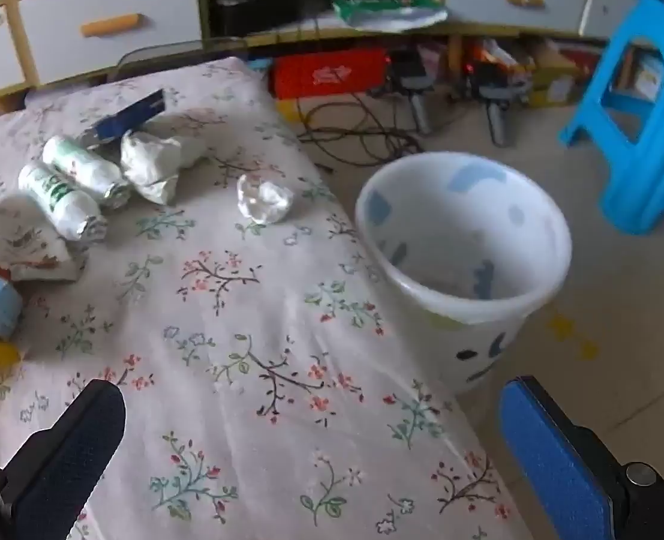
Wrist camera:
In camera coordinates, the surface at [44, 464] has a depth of 61 mm.
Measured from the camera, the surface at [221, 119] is 415 mm away.
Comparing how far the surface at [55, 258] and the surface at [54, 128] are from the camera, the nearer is the surface at [55, 258].
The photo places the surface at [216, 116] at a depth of 421 mm.
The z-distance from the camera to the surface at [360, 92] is 1030 mm.
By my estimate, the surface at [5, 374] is 223 mm from the camera.
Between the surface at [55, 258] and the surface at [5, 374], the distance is 110 mm.
